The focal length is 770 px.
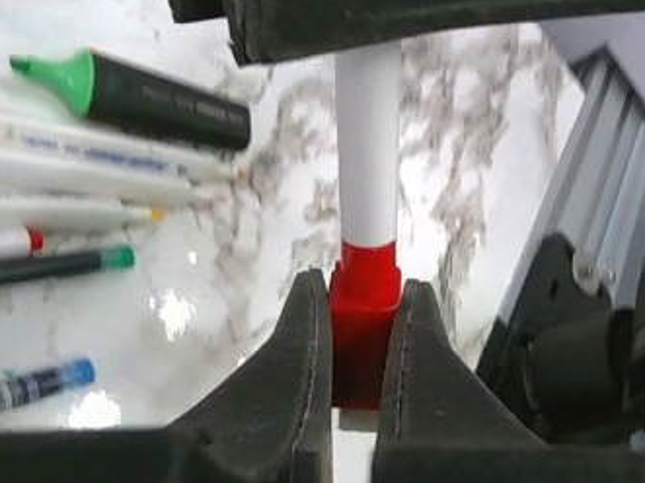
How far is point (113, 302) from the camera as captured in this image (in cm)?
28.9

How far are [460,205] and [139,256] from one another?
0.202 m

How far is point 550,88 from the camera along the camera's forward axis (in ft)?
1.771

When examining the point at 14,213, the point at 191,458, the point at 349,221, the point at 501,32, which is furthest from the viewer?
the point at 501,32

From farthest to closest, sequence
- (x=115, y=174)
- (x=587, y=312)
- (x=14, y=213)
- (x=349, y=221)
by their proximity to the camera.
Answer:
(x=587, y=312) > (x=115, y=174) > (x=14, y=213) > (x=349, y=221)

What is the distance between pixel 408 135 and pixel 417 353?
1.077 ft

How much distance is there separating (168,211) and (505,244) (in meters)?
0.221

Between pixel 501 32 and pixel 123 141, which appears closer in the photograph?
pixel 123 141

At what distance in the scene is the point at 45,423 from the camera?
26.4 cm

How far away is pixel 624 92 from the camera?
613 mm

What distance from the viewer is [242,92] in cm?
35.4

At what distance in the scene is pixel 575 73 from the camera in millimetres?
608

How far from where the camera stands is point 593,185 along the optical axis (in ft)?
1.765

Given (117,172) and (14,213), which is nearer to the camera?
(14,213)

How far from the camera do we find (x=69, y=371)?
26.6 cm

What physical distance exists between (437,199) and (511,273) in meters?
0.069

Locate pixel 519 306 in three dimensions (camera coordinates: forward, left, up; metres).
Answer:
(0.436, -0.114, -0.038)

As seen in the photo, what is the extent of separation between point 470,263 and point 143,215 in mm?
199

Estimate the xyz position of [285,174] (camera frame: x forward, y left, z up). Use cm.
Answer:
(35.8, 1.6, 3.1)

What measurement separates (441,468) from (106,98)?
279mm

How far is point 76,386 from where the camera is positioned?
267 mm

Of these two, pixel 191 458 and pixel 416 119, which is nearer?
pixel 191 458

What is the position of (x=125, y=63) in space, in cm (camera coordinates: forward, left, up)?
(30.3, 7.6, 7.0)
